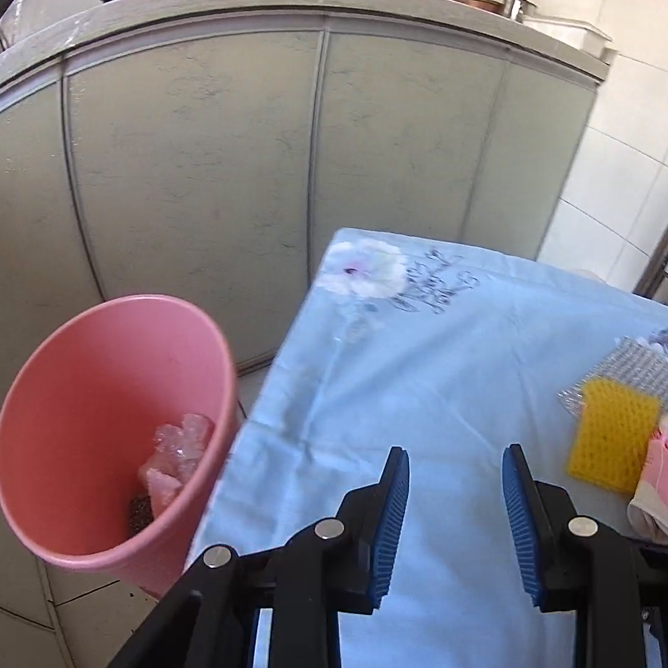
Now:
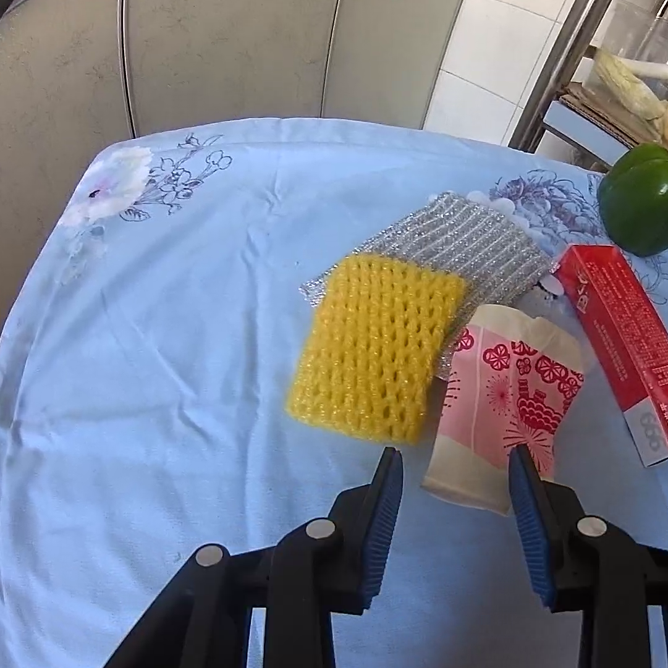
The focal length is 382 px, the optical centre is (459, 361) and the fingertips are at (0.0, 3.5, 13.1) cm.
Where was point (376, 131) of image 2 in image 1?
[573, 281]
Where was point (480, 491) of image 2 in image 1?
out of view
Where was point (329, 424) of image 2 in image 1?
[597, 478]
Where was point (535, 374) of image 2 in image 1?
out of view
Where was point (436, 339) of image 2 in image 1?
[650, 433]
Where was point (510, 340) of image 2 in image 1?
out of view
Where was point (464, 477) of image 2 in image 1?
[660, 513]
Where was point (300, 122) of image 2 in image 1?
[519, 261]
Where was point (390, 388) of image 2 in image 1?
[628, 459]
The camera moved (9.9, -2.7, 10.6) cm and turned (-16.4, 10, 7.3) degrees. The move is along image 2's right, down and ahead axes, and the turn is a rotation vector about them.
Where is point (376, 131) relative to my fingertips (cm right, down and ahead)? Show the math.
Same point in image 1: (573, 281)
Lens distortion: too large to triangulate
Depth by eye ~ 24.5 cm
Right of the camera ~ -6.3 cm
Down from the camera ~ -17.3 cm
Offset = (right, down, depth) - fingertips = (-6.3, -17.3, 24.5) - (0.0, 3.5, 13.1) = (-6.3, -20.8, 11.4) cm
Between the fingers? no
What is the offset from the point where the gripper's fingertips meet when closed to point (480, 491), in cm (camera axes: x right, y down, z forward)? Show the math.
Same point in image 1: out of view, so can't triangulate
Depth by eye ~ 11.8 cm
Right of the camera ~ 0.7 cm
Down from the camera ~ 4.2 cm
Offset = (right, down, depth) - fingertips = (0.7, 4.2, 11.8) - (0.0, 3.5, 13.1) = (0.7, 0.7, -1.3) cm
Between the fingers? yes
